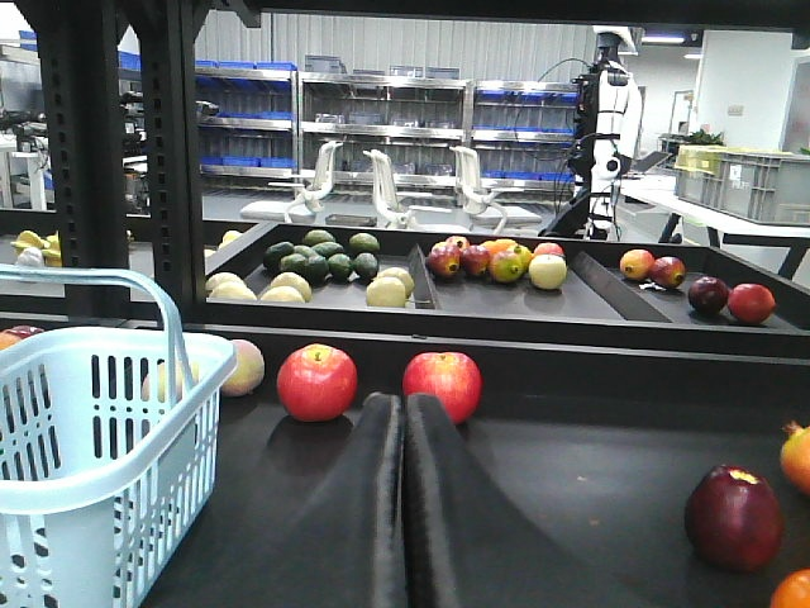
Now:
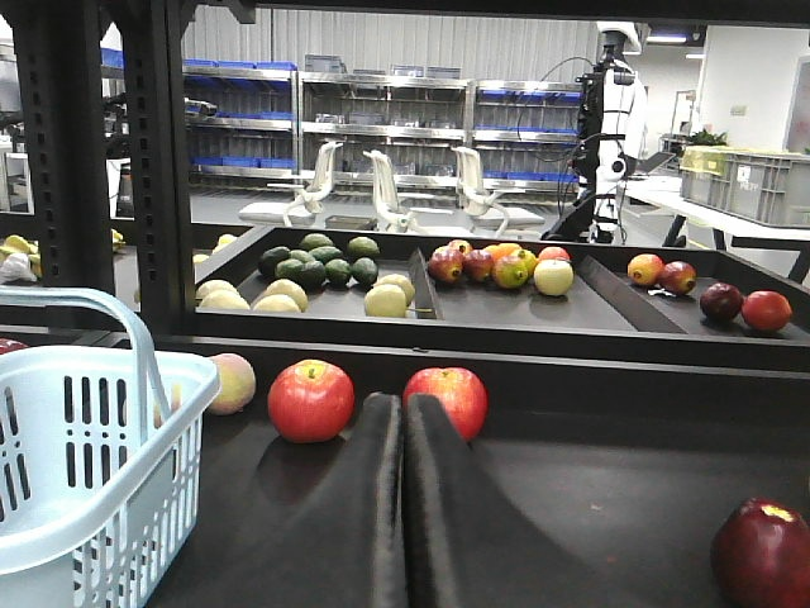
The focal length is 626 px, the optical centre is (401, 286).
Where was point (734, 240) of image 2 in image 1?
[726, 237]
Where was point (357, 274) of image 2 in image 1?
[358, 268]
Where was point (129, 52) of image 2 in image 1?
[146, 56]
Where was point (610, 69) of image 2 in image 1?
[605, 70]
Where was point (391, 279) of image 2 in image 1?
[391, 272]
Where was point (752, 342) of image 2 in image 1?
[734, 330]
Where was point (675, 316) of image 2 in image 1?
[664, 307]
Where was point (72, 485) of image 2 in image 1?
[98, 456]
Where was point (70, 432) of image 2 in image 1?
[97, 407]
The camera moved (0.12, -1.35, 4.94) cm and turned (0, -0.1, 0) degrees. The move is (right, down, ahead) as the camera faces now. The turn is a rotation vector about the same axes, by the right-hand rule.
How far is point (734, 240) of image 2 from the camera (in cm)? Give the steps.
In image 1: (726, 237)
Lens distortion: small
Without the rotation = (726, 237) rotated by (0, 0.1, 0) degrees = (727, 237)
Disparity in x = 727 - 734 = -7 px, too small to triangulate
Estimated depth: about 193.0 cm
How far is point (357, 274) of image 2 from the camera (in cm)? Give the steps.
In image 1: (358, 268)
Lens distortion: small
Without the rotation = (358, 268) rotated by (0, 0.1, 0) degrees = (359, 268)
Disparity in y = 268 - 274 = -6 px, too small to triangulate
Estimated depth: about 134.4 cm
